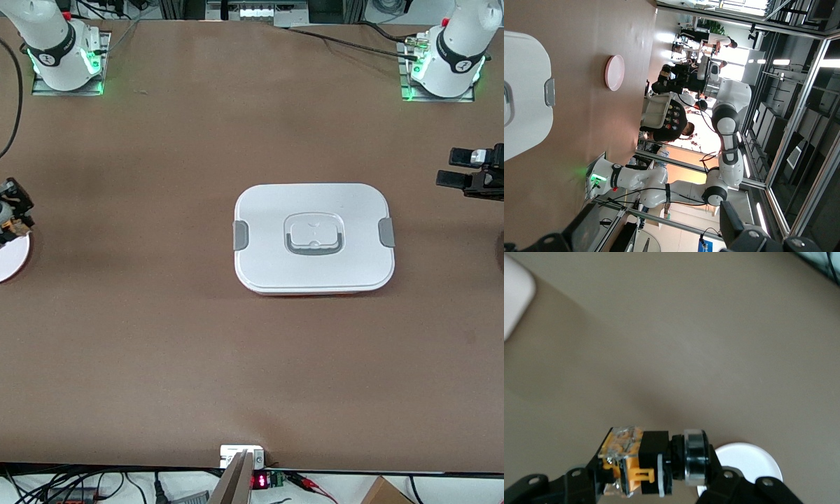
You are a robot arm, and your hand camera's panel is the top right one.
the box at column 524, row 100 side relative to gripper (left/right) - Left.
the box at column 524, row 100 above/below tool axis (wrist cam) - Up: 0.096 m.
